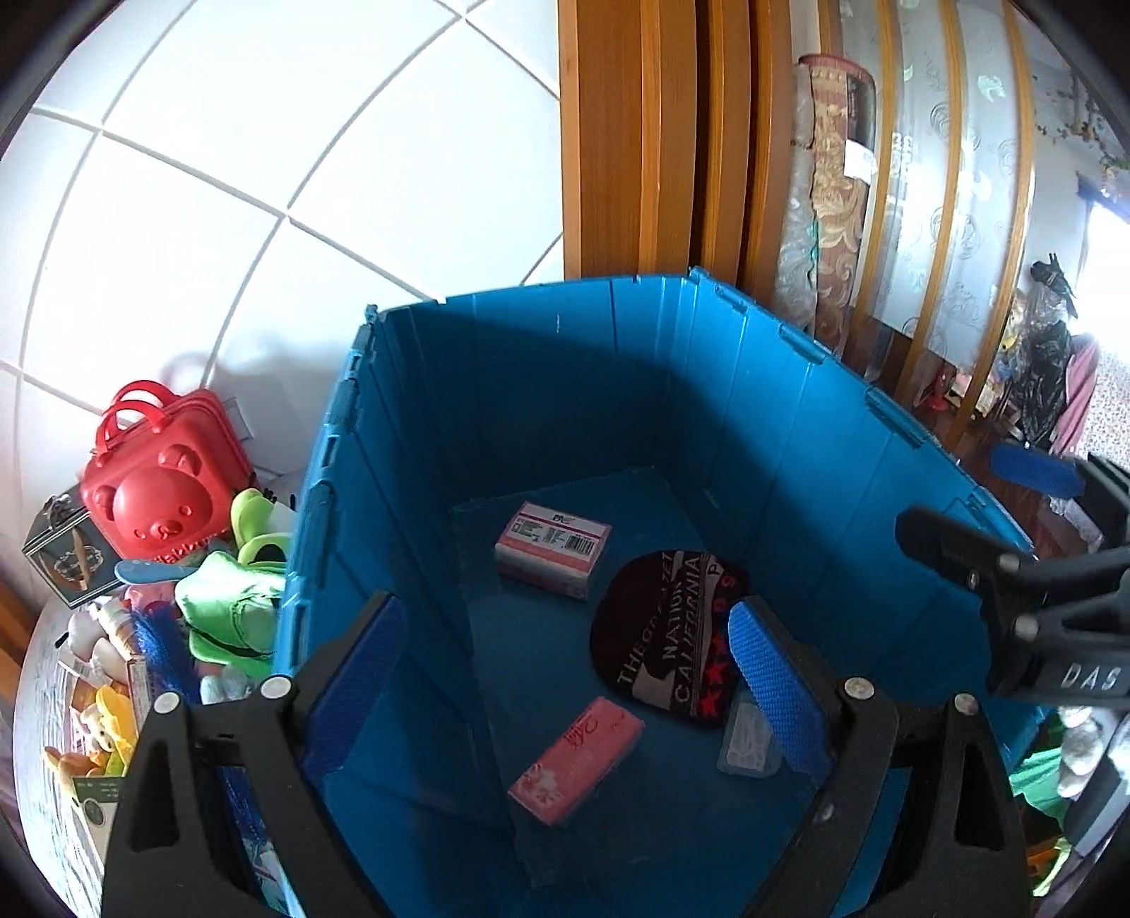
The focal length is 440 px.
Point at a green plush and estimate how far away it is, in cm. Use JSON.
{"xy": [234, 601], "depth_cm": 34.7}
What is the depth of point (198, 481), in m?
0.448
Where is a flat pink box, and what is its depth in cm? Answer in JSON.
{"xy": [576, 760], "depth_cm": 28.1}
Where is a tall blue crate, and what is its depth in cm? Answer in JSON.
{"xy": [813, 438], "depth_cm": 33.6}
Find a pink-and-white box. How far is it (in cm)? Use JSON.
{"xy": [553, 549], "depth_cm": 48.1}
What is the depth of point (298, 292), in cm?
52.5
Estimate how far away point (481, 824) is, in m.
0.235
